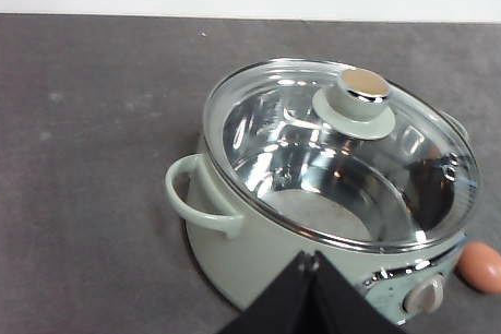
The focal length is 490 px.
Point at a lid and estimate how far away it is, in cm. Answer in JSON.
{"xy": [336, 153], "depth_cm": 53.5}
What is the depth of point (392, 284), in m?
0.352
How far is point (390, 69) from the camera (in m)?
0.839
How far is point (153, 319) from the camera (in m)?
0.409
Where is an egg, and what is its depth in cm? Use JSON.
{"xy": [481, 265], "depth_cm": 50.2}
